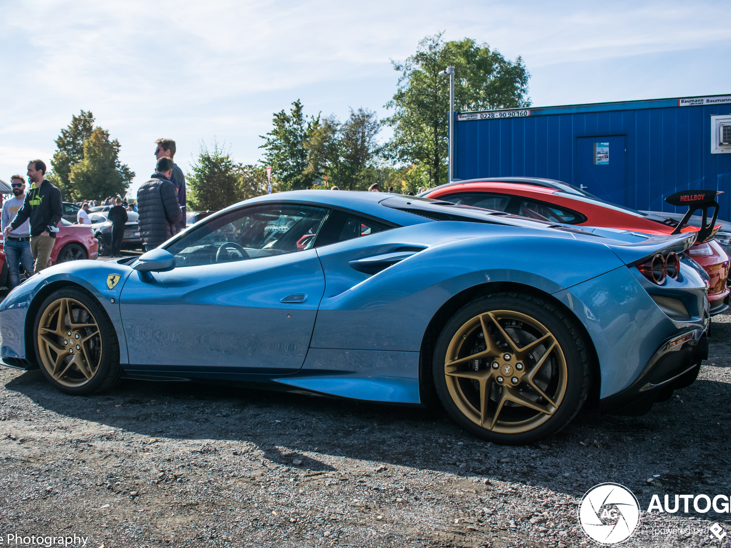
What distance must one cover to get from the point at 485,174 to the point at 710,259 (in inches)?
331

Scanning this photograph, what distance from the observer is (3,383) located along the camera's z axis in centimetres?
407

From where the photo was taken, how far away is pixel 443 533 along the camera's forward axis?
212 centimetres

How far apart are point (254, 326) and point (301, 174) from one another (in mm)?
49431

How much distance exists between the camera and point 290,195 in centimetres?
352

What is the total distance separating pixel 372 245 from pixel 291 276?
1.41 ft

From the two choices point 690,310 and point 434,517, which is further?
point 690,310

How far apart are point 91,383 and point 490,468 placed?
235 centimetres

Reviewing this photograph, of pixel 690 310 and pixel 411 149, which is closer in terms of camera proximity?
pixel 690 310

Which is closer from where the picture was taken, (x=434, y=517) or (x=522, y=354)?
(x=434, y=517)

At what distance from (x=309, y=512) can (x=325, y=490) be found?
0.20 m

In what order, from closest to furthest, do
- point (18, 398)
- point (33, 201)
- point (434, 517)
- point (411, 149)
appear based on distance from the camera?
point (434, 517) < point (18, 398) < point (33, 201) < point (411, 149)

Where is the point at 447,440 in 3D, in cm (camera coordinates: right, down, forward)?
(37, 76, 296)

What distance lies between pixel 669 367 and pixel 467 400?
2.72ft

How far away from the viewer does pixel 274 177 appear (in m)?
52.2

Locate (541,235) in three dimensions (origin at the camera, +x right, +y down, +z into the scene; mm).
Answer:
(776, -172, 2928)

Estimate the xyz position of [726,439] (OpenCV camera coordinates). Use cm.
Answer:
(159, 73, 298)

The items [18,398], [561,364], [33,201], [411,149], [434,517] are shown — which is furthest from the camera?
[411,149]

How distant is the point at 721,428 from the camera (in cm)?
312

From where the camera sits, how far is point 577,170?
42.5 ft

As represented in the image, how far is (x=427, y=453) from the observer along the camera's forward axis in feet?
9.23

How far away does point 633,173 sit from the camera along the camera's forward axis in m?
12.8

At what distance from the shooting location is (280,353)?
3180mm
